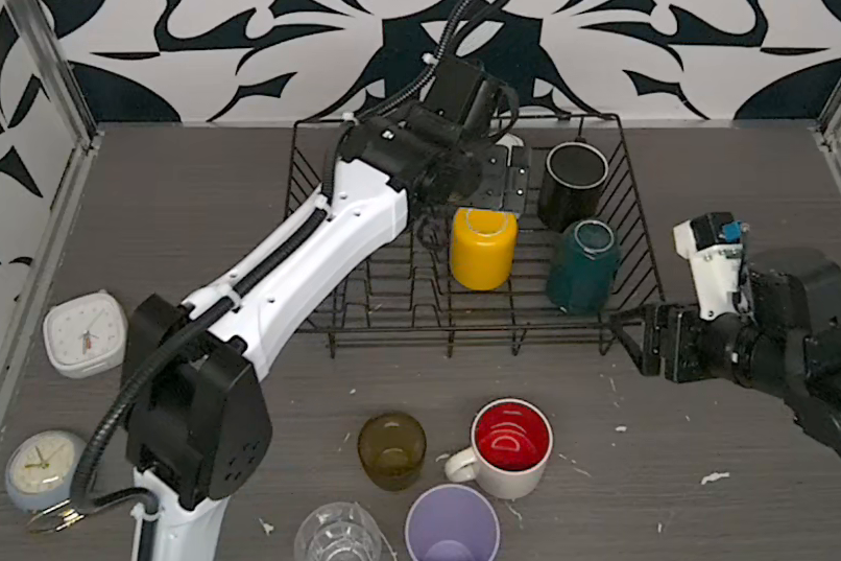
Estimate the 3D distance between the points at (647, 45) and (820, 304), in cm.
68.3
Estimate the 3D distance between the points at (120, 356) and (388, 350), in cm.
49.2
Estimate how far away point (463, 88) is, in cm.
66.3
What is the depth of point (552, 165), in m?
1.02
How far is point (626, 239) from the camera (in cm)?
100.9
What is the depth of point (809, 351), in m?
0.57
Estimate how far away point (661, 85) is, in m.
1.23
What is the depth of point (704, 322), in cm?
68.8
